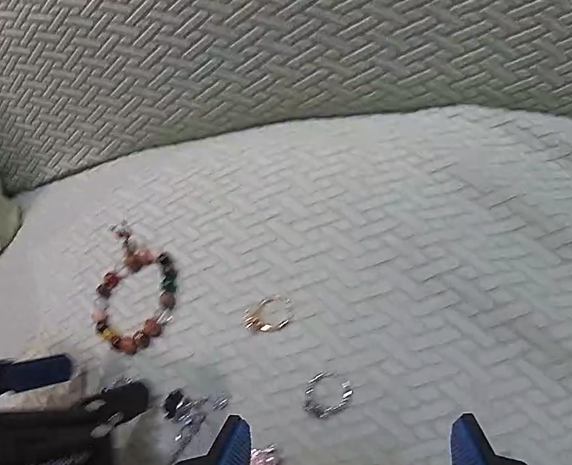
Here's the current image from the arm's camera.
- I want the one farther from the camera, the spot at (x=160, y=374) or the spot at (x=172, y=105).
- The spot at (x=172, y=105)
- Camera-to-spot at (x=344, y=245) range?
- Approx. 24.3 centimeters
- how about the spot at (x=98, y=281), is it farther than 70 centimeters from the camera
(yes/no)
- No
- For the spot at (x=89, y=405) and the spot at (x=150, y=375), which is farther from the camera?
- The spot at (x=150, y=375)
